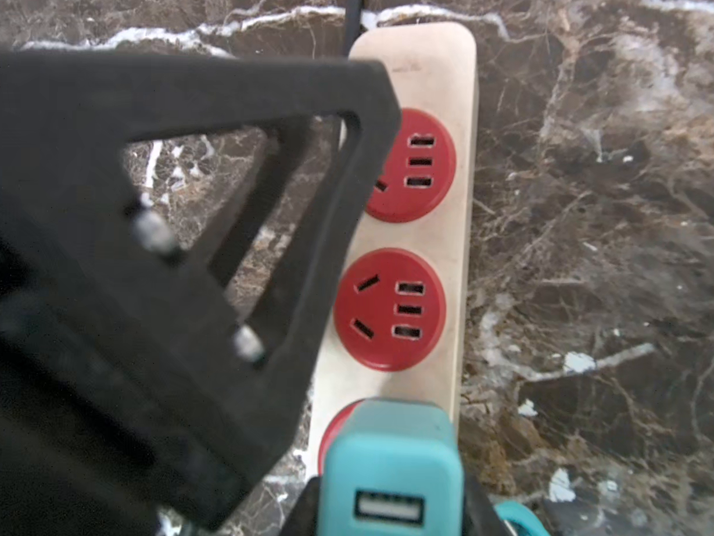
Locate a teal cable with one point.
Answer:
[535,535]

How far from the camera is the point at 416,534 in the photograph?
0.224ft

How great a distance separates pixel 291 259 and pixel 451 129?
0.248ft

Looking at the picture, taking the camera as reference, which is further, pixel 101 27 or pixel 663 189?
pixel 101 27

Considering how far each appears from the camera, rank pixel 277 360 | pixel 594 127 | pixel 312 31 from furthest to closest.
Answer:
pixel 312 31 → pixel 594 127 → pixel 277 360

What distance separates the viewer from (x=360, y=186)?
88 mm

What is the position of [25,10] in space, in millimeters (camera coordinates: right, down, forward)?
(-206, -150, 264)

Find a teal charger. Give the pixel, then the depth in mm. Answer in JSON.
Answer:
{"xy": [387, 455], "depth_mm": 71}

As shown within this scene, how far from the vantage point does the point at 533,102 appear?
0.482ft

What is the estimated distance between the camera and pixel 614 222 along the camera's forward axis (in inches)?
5.15

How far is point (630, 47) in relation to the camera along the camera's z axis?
0.451 feet

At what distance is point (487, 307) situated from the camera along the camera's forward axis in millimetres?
142

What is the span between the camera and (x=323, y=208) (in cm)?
8.3

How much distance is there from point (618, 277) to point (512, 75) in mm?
84

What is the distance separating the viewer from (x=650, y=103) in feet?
0.434

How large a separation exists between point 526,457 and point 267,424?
0.106 metres

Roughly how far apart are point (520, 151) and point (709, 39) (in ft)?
0.240

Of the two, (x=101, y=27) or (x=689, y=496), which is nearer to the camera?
(x=689, y=496)

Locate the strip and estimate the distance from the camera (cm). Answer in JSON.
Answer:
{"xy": [432, 75], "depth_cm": 13.1}

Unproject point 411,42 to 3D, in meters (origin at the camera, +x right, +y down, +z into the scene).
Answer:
(0.019, -0.073, 0.136)
